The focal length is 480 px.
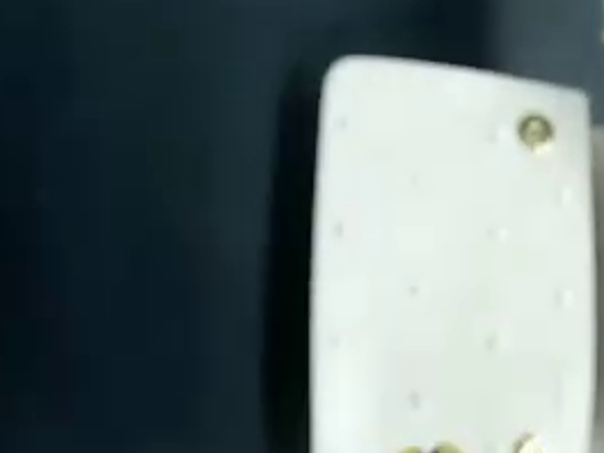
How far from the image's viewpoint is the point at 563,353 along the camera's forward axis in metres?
0.188

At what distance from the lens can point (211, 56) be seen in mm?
233

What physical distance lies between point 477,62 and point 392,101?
0.166m

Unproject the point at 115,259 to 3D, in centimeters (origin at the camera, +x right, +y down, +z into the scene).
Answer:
(-8.3, 1.3, 20.3)

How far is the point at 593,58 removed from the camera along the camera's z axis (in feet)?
1.426

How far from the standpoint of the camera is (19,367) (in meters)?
0.176

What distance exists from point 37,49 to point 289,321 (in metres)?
0.181

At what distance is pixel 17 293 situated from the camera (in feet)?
0.590

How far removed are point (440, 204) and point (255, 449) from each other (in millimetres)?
147

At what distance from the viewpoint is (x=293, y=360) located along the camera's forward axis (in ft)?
0.786

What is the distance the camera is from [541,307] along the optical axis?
19.2 centimetres

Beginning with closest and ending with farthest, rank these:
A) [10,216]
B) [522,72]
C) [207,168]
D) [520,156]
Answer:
[10,216], [520,156], [207,168], [522,72]

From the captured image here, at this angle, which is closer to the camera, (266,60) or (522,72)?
(266,60)

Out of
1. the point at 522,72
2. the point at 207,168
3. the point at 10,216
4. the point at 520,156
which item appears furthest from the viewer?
the point at 522,72

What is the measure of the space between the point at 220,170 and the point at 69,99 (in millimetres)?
81

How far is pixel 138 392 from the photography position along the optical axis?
0.657ft

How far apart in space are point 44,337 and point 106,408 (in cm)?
4.0

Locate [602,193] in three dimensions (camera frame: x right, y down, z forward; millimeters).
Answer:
(158, -20, 224)

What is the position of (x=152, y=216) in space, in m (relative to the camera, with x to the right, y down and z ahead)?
(-0.068, -0.005, 0.213)

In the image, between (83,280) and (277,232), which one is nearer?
(83,280)

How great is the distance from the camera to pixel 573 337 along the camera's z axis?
0.189 m

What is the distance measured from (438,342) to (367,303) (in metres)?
0.034

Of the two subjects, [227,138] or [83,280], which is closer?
[83,280]
